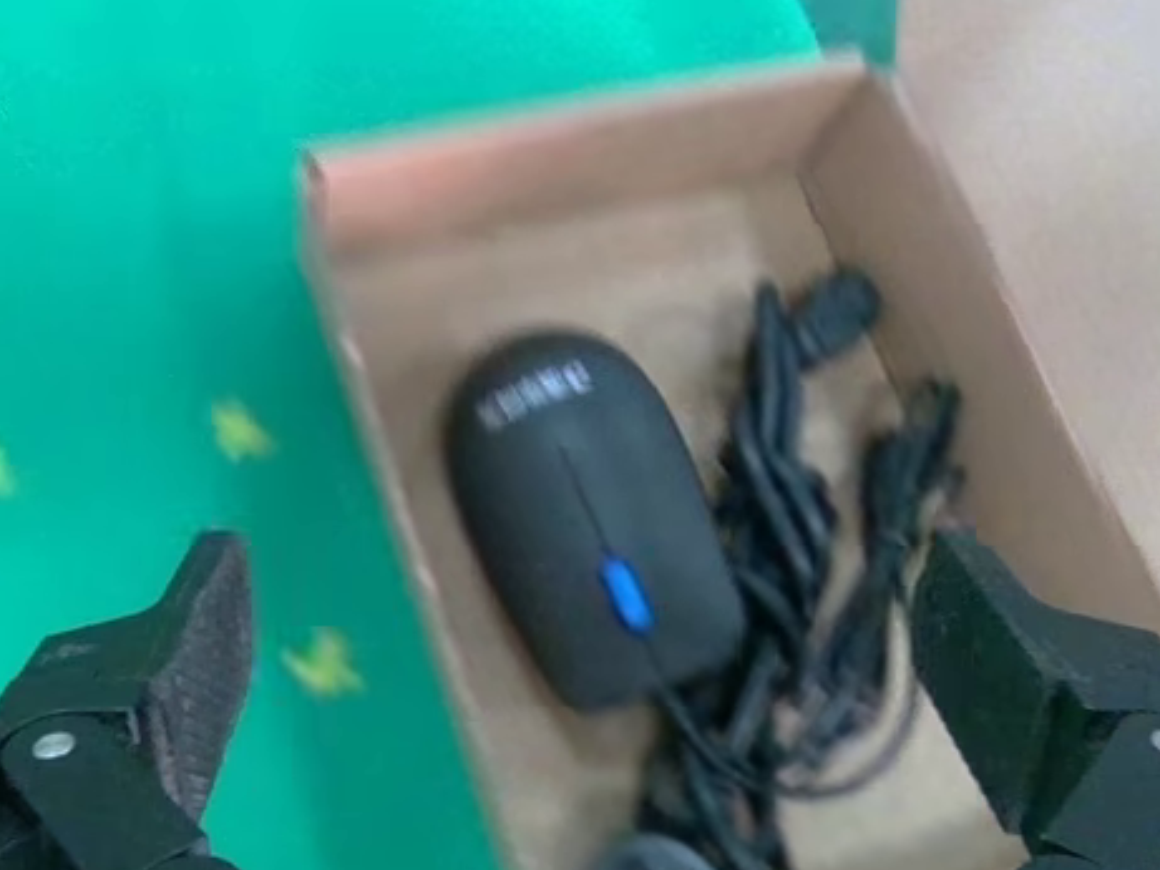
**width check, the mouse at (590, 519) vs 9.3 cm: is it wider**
No

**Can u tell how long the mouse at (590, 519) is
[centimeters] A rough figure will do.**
11 cm

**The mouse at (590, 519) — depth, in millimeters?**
297 mm

